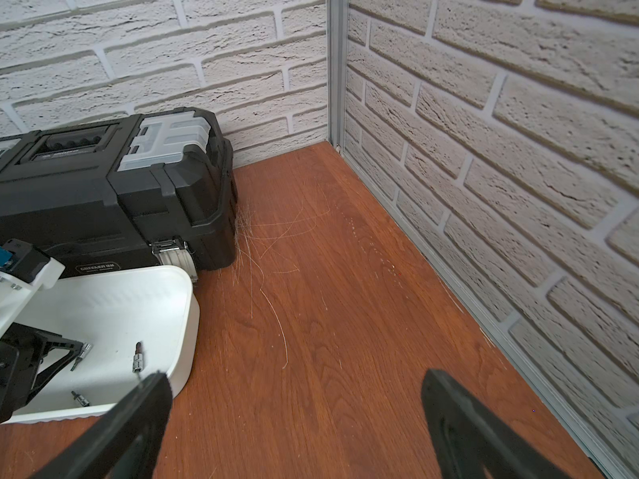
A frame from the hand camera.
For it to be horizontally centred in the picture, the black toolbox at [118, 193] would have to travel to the right.
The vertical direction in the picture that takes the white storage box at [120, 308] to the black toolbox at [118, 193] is up.
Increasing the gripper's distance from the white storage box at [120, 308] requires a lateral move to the right.
